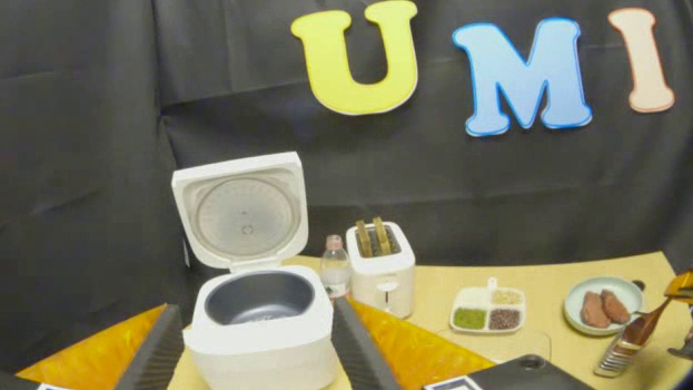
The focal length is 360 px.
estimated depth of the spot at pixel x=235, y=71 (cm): 99
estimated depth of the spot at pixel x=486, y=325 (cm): 67
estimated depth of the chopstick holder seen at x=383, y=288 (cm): 72
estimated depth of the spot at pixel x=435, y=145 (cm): 94
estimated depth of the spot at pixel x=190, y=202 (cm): 63
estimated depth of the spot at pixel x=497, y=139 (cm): 89
